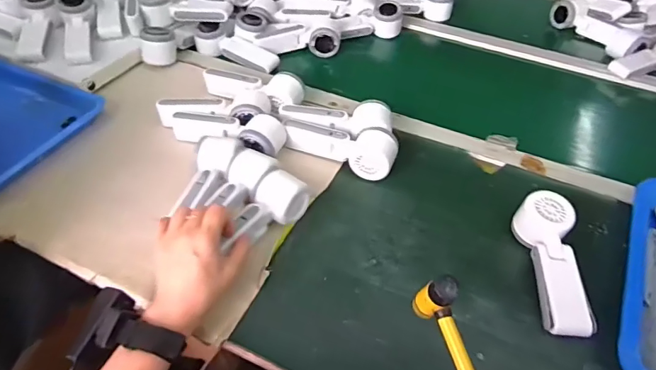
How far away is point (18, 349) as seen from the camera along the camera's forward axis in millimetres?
674

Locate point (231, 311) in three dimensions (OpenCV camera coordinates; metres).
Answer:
(-0.104, 0.137, 0.484)

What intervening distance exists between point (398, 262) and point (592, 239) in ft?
0.835

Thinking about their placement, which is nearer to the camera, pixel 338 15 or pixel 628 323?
pixel 628 323

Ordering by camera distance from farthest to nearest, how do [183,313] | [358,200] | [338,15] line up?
[338,15] → [358,200] → [183,313]

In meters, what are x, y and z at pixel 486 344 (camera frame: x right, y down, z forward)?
(0.169, 0.169, 0.478)

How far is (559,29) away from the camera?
98.8 cm

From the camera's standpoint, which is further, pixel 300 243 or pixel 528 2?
pixel 528 2

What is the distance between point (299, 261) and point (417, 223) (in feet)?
0.524

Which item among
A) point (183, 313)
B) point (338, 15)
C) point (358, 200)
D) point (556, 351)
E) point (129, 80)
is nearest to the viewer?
point (183, 313)

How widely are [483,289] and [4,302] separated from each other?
0.634 metres

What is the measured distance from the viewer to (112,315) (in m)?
0.411

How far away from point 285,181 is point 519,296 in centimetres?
30.3

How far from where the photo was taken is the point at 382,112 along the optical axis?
2.172 feet

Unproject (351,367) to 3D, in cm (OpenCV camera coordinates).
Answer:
(2.3, 18.6, 45.9)

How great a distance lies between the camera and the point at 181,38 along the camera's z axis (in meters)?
0.808

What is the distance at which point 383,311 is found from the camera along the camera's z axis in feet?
1.621

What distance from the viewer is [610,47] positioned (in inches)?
35.31

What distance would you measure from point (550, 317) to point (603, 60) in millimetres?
673

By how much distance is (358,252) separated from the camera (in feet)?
1.787

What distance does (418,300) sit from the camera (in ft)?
1.362

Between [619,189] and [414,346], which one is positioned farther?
[619,189]
